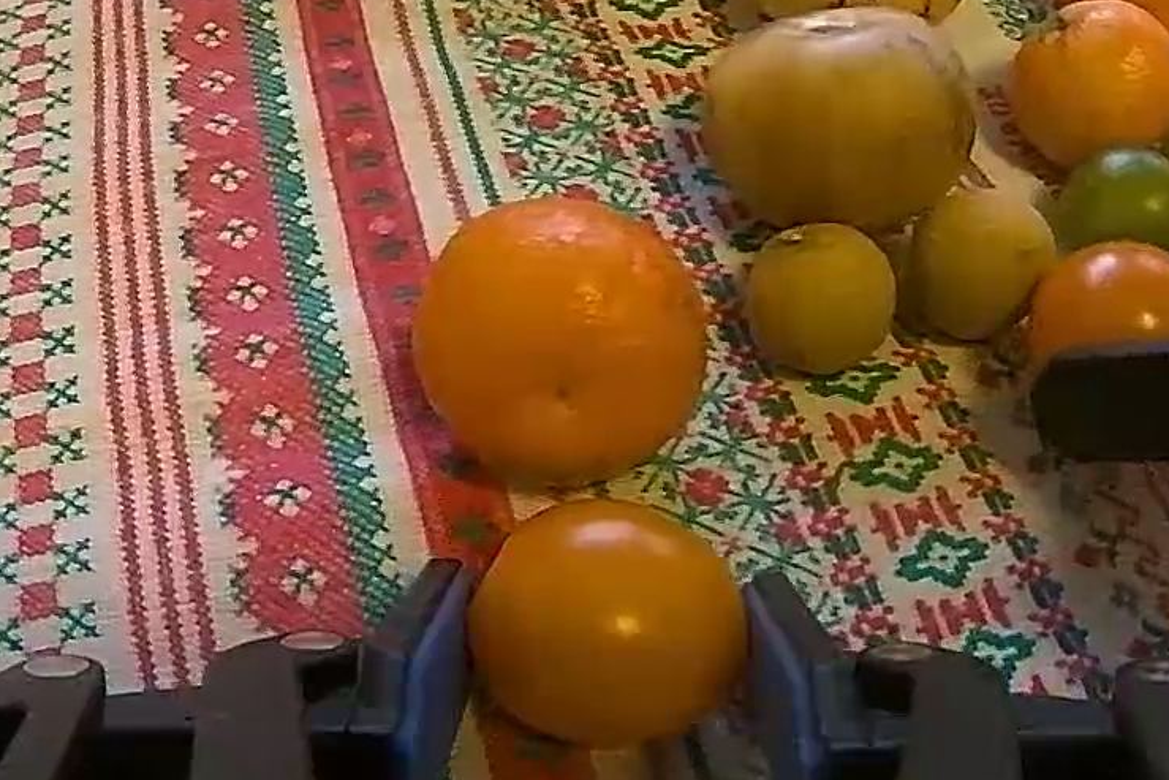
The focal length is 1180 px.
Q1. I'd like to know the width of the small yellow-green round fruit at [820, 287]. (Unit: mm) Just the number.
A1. 25

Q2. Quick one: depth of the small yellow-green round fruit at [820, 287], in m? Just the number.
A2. 0.187

